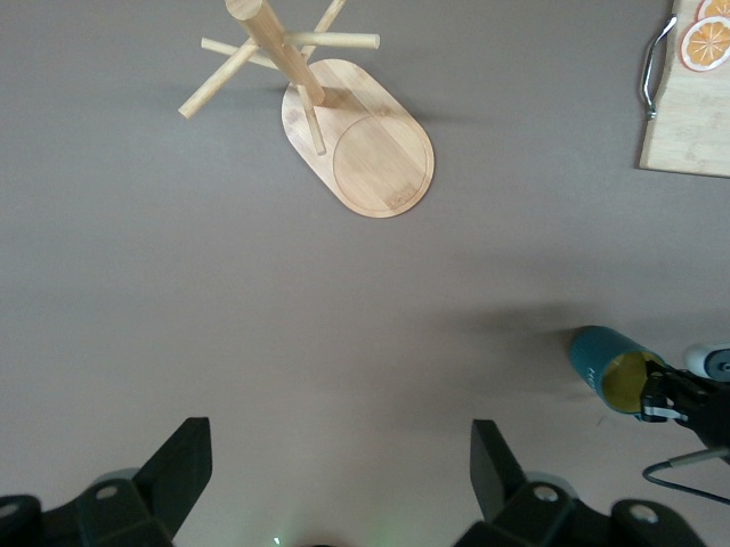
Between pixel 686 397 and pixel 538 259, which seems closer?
pixel 686 397

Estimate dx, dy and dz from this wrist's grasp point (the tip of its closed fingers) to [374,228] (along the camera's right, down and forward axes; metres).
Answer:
(0.018, -0.129, 0.426)

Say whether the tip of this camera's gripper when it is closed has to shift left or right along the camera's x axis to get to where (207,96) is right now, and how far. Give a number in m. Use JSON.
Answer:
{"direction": "left", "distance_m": 0.108}

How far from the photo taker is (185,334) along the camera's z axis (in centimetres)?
62.9

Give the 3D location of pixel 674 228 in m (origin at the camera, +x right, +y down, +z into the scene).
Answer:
(0.402, -0.065, 0.575)

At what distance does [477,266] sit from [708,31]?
37.7cm

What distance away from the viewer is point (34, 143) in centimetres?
58.6

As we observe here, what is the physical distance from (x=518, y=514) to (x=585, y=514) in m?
0.020

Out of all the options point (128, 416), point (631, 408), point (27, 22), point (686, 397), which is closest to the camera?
point (686, 397)

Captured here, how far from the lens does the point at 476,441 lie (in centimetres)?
14.3

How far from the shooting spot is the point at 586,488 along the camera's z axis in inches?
25.50

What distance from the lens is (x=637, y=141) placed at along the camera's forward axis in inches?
21.91

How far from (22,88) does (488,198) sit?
62.6 cm

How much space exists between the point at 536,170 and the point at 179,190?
471mm

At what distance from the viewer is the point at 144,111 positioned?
573mm

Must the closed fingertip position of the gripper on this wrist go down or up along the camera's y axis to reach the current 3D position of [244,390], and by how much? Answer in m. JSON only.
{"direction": "down", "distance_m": 0.101}

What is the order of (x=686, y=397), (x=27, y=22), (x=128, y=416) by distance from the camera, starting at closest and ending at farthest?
(x=686, y=397) < (x=27, y=22) < (x=128, y=416)

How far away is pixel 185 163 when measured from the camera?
1.916 feet

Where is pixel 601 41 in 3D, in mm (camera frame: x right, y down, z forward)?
(285, -290, 536)

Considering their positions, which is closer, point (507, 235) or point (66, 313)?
point (507, 235)

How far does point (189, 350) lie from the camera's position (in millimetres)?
633

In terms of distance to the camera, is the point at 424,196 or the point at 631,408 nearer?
the point at 631,408

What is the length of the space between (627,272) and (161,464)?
62.1cm

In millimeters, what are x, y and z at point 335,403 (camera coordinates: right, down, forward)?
(-47, 182, 639)

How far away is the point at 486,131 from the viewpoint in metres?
0.561

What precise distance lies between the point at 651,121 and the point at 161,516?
0.641 metres

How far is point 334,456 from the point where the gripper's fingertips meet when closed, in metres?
0.533
